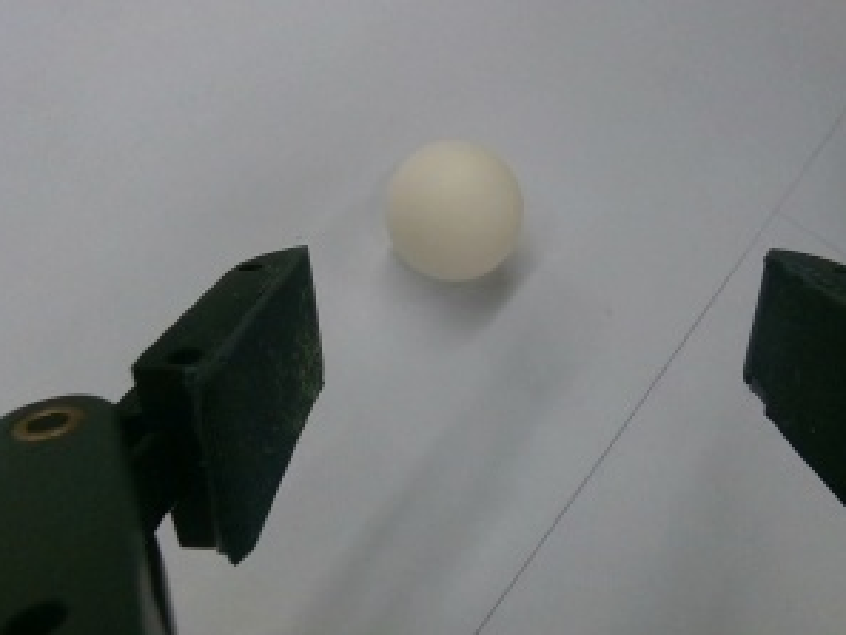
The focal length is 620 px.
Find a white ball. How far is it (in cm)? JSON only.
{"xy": [457, 206], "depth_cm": 16.4}
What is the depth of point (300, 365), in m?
0.102
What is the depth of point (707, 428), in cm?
18.0
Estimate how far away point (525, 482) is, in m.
0.167
